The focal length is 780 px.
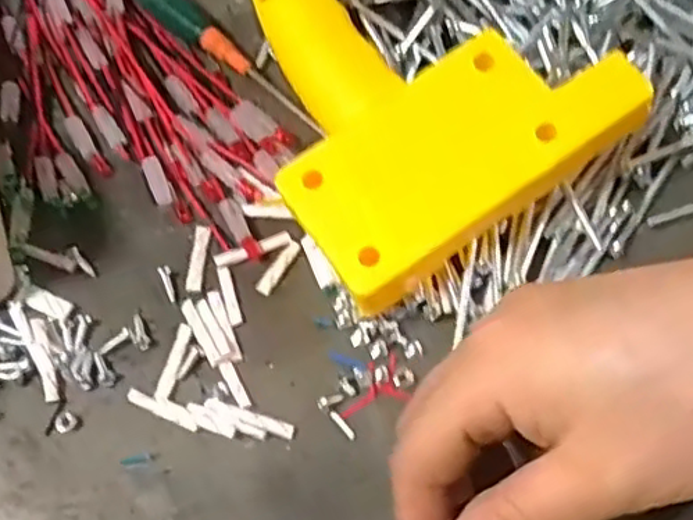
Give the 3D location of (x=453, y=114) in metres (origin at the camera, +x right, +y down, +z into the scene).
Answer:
(0.038, -0.051, 0.285)

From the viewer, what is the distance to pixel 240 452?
26.4cm

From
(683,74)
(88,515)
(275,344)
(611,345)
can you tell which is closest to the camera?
(611,345)

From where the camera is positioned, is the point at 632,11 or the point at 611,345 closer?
the point at 611,345

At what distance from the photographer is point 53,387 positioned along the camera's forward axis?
0.275 m

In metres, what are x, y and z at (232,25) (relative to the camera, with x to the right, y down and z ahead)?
(-0.051, -0.104, 0.369)

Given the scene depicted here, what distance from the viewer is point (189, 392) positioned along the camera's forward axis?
27.4 cm

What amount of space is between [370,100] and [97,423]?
0.152 metres

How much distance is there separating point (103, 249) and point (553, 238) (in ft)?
0.570

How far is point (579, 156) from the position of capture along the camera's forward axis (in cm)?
27.6

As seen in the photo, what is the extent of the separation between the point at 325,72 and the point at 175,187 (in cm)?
7.4

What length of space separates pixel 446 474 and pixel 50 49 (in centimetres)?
26.1

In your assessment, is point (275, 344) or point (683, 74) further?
point (683, 74)

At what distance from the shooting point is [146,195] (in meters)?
0.316

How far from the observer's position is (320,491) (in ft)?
0.849

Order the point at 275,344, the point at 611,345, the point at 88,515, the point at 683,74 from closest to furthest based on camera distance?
the point at 611,345
the point at 88,515
the point at 275,344
the point at 683,74

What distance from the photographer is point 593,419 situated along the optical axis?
166 millimetres

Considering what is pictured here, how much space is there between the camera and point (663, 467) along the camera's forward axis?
161 mm

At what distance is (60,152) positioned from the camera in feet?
1.062

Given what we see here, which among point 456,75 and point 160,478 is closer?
point 160,478

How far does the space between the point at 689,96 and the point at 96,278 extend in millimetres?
258

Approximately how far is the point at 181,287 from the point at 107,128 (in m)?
0.079

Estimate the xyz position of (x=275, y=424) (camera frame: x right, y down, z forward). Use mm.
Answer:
(-25, 58, 267)
